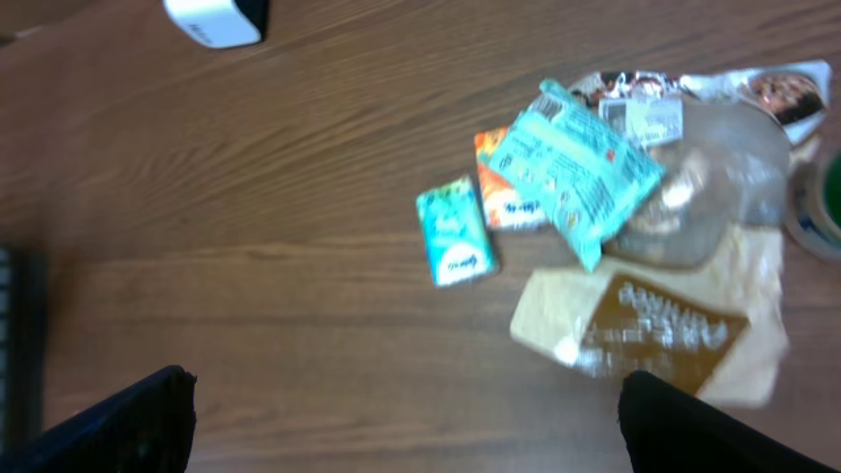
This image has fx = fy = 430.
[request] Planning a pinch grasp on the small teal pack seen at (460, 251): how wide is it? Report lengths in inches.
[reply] 1.8 inches
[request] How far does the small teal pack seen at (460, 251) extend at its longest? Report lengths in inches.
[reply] 2.9 inches
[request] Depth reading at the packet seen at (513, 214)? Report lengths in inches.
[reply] 12.5 inches
